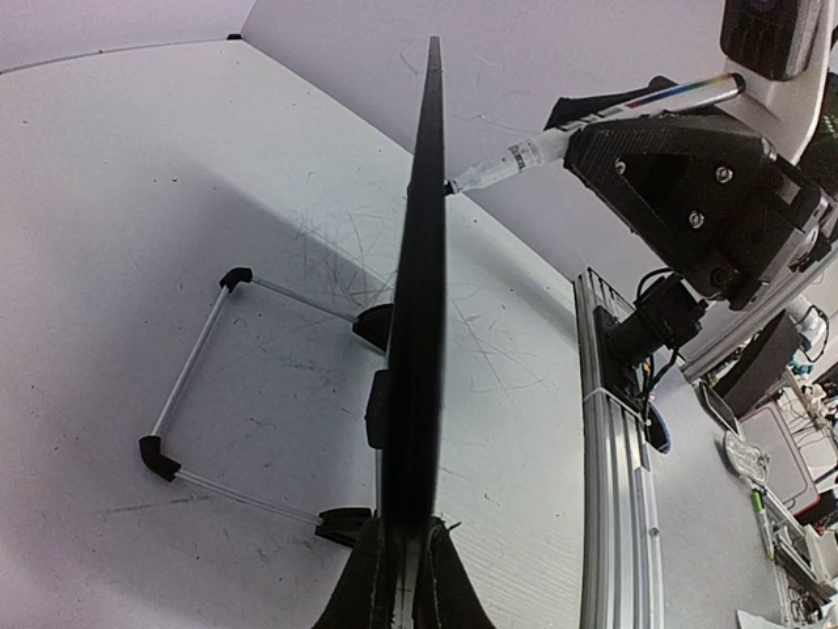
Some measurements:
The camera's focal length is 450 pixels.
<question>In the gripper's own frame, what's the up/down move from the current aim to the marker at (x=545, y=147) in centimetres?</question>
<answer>Up 7.6 cm.</answer>
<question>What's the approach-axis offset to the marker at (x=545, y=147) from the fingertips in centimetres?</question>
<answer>About 7.6 cm.</answer>
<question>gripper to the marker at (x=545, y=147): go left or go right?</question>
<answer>Right.</answer>
